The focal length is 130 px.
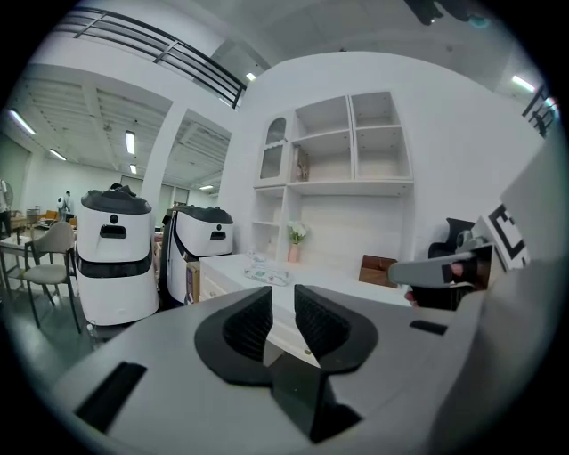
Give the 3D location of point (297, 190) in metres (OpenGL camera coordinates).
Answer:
(0.094, 0.258, -0.921)

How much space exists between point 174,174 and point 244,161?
12.879 ft

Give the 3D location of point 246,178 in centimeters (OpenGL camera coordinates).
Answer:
(-43.3, 55.4, -143.0)

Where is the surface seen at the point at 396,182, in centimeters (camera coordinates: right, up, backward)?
(52.0, 20.7, -49.7)

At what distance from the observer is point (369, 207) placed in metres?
0.77

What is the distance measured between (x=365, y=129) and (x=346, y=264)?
32.19 inches

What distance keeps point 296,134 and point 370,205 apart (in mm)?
721

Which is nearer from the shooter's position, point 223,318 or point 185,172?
point 223,318

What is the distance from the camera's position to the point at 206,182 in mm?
3924

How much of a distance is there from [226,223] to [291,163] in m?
0.79

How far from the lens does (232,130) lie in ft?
5.75

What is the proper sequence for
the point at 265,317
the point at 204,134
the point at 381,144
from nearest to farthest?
the point at 265,317, the point at 381,144, the point at 204,134

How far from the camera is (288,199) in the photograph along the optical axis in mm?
853

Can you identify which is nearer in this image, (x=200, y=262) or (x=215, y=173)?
(x=200, y=262)

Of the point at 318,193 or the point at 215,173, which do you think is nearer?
the point at 318,193

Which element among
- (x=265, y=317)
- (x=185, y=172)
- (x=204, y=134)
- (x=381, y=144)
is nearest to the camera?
(x=265, y=317)

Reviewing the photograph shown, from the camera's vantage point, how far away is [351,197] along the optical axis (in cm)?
83.6

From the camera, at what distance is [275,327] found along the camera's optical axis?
380mm

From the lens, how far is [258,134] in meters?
1.38

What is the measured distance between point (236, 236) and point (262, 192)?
2.228ft

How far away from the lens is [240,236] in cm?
140.7

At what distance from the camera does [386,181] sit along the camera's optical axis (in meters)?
0.52

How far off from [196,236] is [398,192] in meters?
1.41
